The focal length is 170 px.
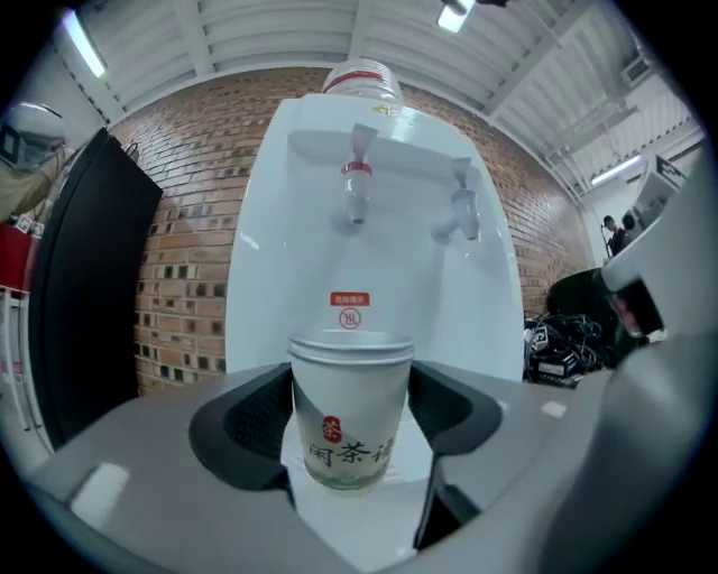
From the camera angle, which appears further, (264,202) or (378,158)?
(378,158)

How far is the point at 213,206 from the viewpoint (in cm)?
48.7

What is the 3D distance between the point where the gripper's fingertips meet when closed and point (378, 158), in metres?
0.19

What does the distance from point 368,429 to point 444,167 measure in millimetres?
254

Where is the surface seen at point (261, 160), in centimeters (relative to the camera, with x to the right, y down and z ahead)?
(-8.7, -11.5, 12.1)

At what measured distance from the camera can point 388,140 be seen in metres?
0.15

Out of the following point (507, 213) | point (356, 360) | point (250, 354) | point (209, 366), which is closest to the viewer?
point (356, 360)

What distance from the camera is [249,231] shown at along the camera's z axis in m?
0.11

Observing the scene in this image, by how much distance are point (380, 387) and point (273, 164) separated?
18.4cm

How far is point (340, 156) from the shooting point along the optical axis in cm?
13.8

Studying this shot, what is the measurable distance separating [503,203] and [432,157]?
1.13m

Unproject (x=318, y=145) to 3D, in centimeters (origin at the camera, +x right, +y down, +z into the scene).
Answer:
(-3.8, -13.7, 13.4)

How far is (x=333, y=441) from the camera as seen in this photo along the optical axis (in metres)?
0.07

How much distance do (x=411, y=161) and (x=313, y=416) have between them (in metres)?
0.23

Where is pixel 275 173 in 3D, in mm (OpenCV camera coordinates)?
(-70, -97, 121)

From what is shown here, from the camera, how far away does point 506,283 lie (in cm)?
16.2

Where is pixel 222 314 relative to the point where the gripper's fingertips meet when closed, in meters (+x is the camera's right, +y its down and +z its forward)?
(-0.435, 0.037, 0.341)

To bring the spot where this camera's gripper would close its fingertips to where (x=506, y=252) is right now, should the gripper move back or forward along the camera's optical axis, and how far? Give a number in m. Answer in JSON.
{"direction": "forward", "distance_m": 0.055}

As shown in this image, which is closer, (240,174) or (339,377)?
(339,377)

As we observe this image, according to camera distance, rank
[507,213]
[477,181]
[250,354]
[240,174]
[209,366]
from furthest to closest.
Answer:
[507,213]
[240,174]
[209,366]
[477,181]
[250,354]

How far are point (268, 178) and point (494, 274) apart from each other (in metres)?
0.25

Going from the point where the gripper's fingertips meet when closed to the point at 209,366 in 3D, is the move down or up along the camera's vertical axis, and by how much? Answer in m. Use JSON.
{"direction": "down", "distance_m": 0.206}

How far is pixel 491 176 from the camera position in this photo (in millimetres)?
845

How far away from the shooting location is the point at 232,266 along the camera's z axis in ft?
0.35

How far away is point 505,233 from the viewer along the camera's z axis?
16.9cm

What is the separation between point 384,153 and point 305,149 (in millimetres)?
80
